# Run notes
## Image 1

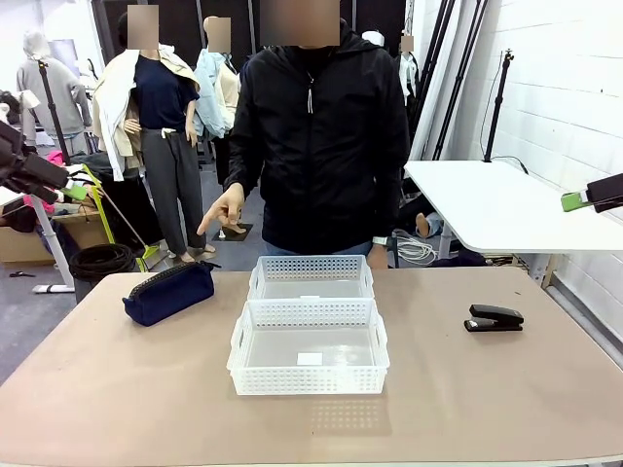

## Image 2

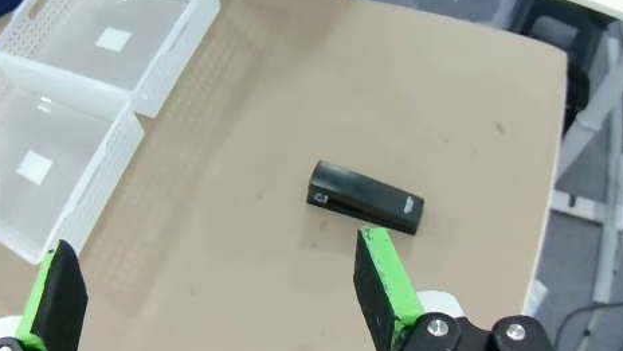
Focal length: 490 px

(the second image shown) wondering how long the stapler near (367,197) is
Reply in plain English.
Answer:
It's about 11.2 cm long.
